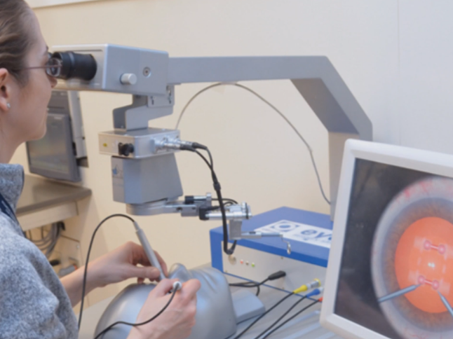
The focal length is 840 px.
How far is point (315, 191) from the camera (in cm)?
195.2
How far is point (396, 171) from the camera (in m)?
1.285
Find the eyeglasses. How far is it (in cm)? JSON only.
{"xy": [48, 68], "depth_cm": 136.8}
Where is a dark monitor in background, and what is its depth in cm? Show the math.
Location: (59, 140)
Edge pixels: (53, 178), (68, 91)
Size in pixels = sqrt((68 - 53)^2 + (178 - 91)^2) = 88 px
Actual size: about 30.3 cm
Distance = focal length * actual size / size in pixels = 840 * 30.3 / 88 = 289.2 cm
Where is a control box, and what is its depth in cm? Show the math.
Location: (278, 250)
Edge pixels: (211, 258), (330, 240)
Size in pixels = sqrt((330 - 211)^2 + (258 - 240)^2) = 120 px
Actual size: about 25.4 cm
Distance = focal length * actual size / size in pixels = 840 * 25.4 / 120 = 177.8 cm
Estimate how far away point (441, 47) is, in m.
1.658
